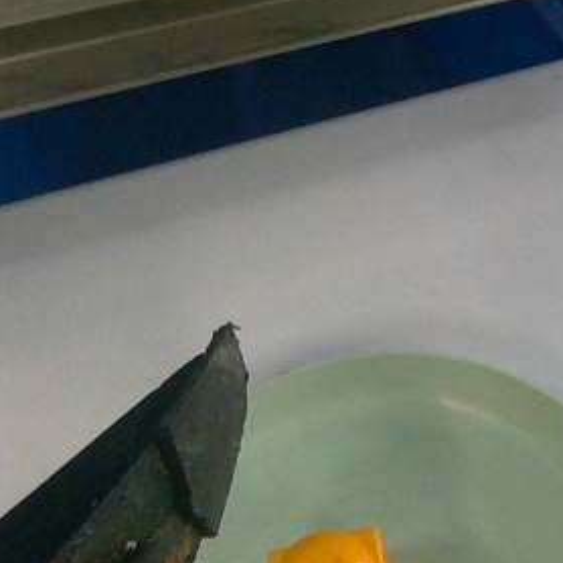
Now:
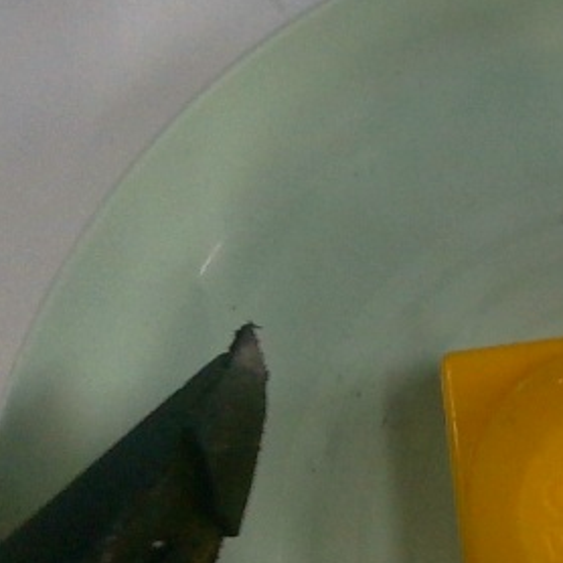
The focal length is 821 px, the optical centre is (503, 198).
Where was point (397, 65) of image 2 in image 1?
[260, 432]
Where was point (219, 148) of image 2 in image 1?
hidden
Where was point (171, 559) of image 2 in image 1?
on the gripper
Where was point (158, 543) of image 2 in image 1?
on the gripper
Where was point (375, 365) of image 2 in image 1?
out of view
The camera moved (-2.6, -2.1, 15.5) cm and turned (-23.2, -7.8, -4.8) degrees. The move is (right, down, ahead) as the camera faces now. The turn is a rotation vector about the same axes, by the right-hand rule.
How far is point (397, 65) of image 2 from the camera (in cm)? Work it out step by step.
In image 1: (260, 432)
Lens distortion: small
With the camera's turn undone = (260, 432) rotated by (23.2, 7.8, 4.8) degrees = (380, 76)
Parallax in x = 380 - 397 = -17 px
Pixels from centre = 380 - 503 = -123 px
Depth = (focal length * move right - pixels from centre * move ahead) / parallax = (821 * (-2.6) - (-123) * 15.5) / (-17) = (-2134.6 - (-1906.5)) / (-17) = -228.1 / (-17) = 13.4 cm
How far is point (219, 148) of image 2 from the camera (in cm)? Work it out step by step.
In image 1: hidden, so can't triangulate
Estimated depth: about 12.3 cm
